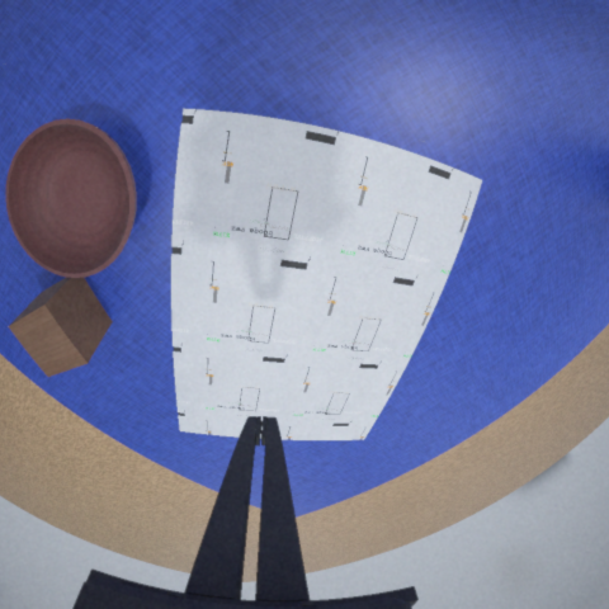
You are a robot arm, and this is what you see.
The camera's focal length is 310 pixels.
how far left right up down to get on the block
Round it.

Jog 13 cm to the left and 4 cm up.

Check whether the bowl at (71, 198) lies right of the TCP. Reply YES or NO.

NO.

To aim the TCP right at the bowl, is that up or down in the image?

Up from the camera's view.

offset fingertips→the sheet of paper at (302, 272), gripper frame, all three axes
Round it.

Move 3 cm to the right, 7 cm up and 8 cm forward.

Do we move right or left to line up with pixel (399, 203)?

Confirmed: right.

